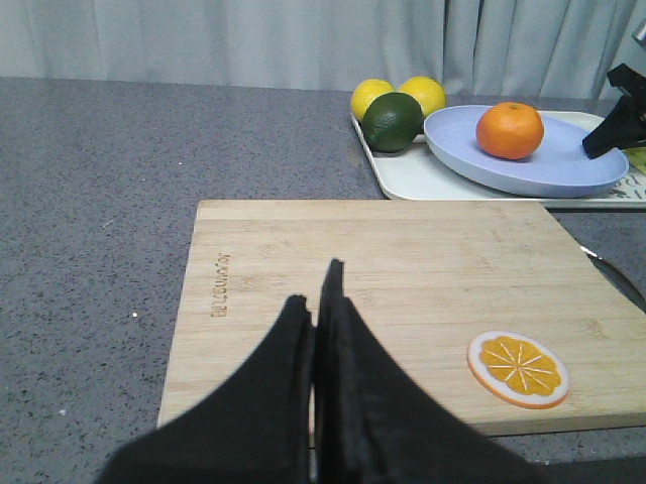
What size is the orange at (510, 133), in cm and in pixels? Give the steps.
True size ≈ 6.7 cm
Edge pixels: (510, 102), (510, 158)
Size in pixels = 158 − 102 = 56 px
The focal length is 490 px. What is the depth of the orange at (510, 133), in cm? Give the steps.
Distance = focal length × true size ÷ size in pixels = 490 × 6.7 ÷ 56 = 58.6 cm
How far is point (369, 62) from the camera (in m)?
0.788
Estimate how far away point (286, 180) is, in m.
0.527
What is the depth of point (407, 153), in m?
0.606
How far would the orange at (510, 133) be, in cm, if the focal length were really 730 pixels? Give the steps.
Distance = focal length × true size ÷ size in pixels = 730 × 6.7 ÷ 56 = 87.3 cm
